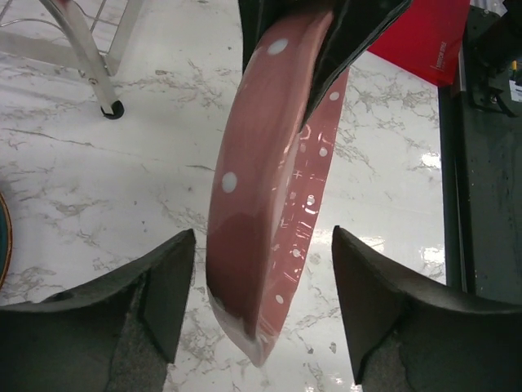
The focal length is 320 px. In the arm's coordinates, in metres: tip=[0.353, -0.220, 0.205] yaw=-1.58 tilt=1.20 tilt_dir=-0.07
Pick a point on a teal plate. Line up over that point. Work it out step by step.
Teal plate: pixel (6, 230)
Going straight down, the gripper lands at: (262, 237)
Offset right in the image ≈ -0.201 m
Offset up in the image ≈ 0.029 m
Image right, in the arm's axes = (cos(yaw), sin(yaw)) = (cos(-1.58), sin(-1.58)) = (-0.009, -1.000)
Image up, in the arm's axes = (-sin(yaw), cos(yaw)) = (1.000, -0.009)
Move = offset right × image right + offset up × image up = -0.201 × (-0.009, -1.000) + 0.029 × (1.000, -0.009) = (0.031, 0.201) m
Target = tip + move = (0.353, -0.220) + (0.031, 0.201) = (0.384, -0.019) m
Distance to move = √(0.031² + 0.201²) = 0.203 m
Lined up before the move (within 0.02 m)? 0.203 ≥ 0.02, so no
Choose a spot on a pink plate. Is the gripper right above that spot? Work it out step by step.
Pink plate: pixel (272, 167)
Going straight down, the gripper lands at: (262, 237)
Offset right in the image ≈ -0.006 m (measured in the arm's xy plane; from this camera angle, the point appears right of the landing spot)
Offset up in the image ≈ 0.008 m
Image right, in the arm's axes = (cos(yaw), sin(yaw)) = (cos(-1.58), sin(-1.58)) = (-0.009, -1.000)
Image up, in the arm's axes = (-sin(yaw), cos(yaw)) = (1.000, -0.009)
Move = offset right × image right + offset up × image up = -0.006 × (-0.009, -1.000) + 0.008 × (1.000, -0.009) = (0.008, 0.006) m
Target = tip + move = (0.353, -0.220) + (0.008, 0.006) = (0.361, -0.214) m
Distance to move = √(0.008² + 0.006²) = 0.010 m
Lined up (within 0.02 m)? 0.010 < 0.02, so yes
